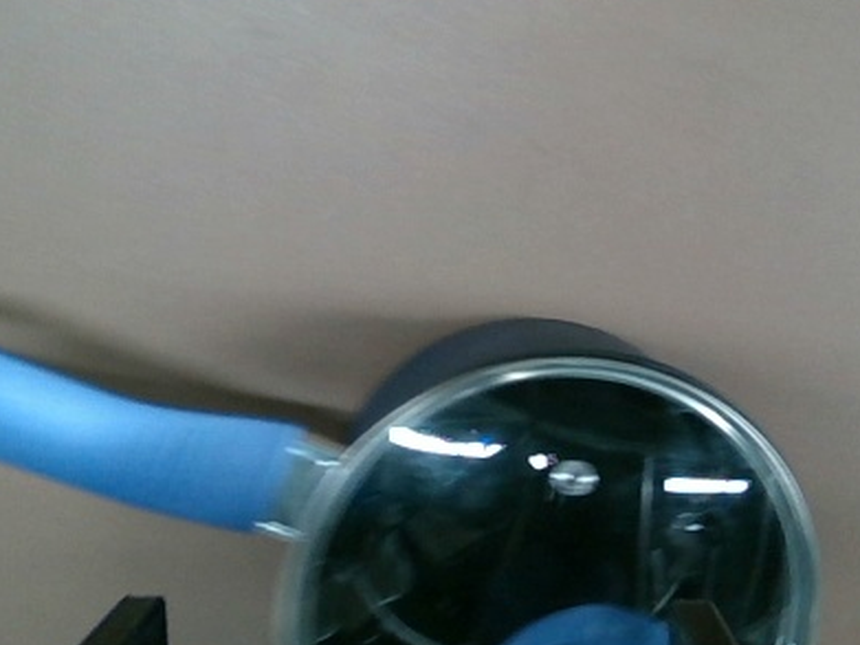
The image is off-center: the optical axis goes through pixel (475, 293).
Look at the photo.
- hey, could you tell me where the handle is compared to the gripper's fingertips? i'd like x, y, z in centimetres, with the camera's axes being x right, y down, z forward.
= [-6.9, -0.9, 9.2]
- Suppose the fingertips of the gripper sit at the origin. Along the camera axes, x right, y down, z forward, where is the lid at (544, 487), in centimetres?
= [3.1, -0.3, 9.6]
